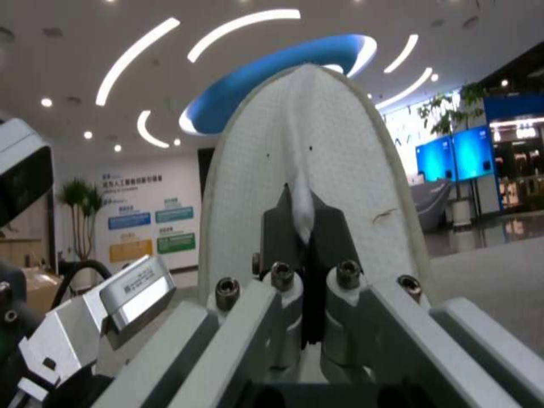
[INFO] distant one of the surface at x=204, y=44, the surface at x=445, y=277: The surface at x=204, y=44.
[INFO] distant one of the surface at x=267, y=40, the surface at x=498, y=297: The surface at x=267, y=40.
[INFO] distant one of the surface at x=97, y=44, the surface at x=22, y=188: The surface at x=97, y=44.
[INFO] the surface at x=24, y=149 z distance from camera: 0.15 m.
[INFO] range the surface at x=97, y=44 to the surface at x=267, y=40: 2.42 m.
